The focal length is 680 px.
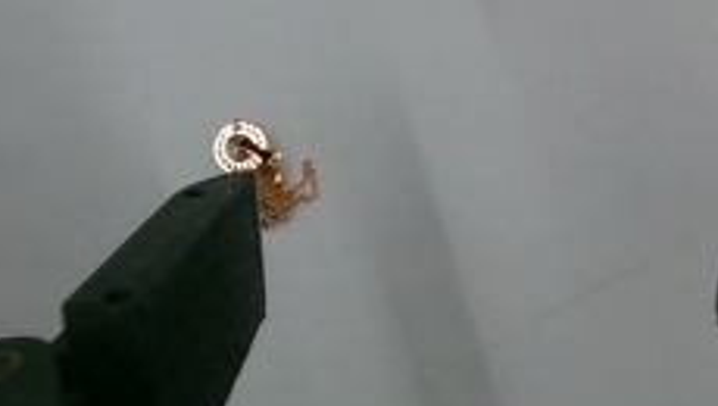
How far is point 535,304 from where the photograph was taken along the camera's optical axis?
0.587 ft

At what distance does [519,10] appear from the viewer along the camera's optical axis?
18.2 centimetres

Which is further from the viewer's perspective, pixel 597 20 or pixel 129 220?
pixel 597 20

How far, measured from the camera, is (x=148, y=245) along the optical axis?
7.9 centimetres

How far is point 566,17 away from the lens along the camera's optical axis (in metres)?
0.18

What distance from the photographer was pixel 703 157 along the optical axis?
0.19m

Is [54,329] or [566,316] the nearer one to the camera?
[54,329]

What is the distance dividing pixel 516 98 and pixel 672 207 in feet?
0.19

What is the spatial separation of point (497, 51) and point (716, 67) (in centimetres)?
7.2

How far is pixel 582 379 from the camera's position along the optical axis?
181 mm

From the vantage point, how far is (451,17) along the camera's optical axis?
179 millimetres

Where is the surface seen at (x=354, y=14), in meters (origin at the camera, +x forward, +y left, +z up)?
(0.174, 0.001, 0.049)

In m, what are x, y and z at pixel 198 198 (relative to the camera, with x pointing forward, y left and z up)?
(0.091, 0.020, 0.001)

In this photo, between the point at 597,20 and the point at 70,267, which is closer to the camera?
the point at 70,267

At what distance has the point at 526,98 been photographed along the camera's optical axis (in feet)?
0.59

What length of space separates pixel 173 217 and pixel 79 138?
0.09 metres

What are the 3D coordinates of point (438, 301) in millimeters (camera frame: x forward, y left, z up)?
(174, -21, -25)

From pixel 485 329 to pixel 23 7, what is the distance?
0.13 m

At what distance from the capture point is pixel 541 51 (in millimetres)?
183

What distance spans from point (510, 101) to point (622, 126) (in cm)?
3.5

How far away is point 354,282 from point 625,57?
101mm
